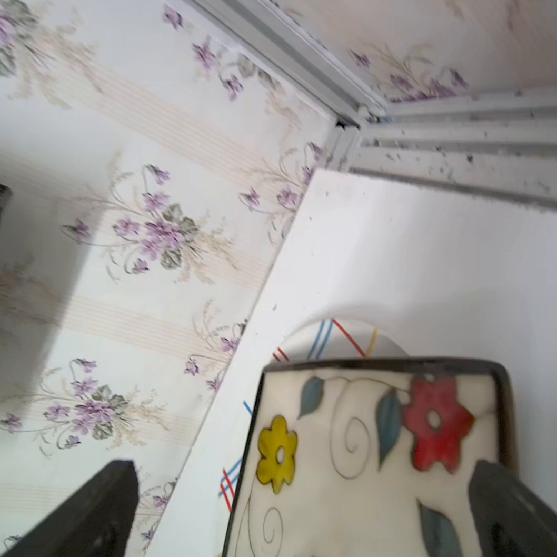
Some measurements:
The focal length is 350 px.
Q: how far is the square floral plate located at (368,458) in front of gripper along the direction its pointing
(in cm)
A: 7.0
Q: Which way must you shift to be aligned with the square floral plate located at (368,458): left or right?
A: right
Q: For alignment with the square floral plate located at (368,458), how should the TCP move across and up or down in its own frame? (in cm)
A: 3.8 right, then 8.0 down
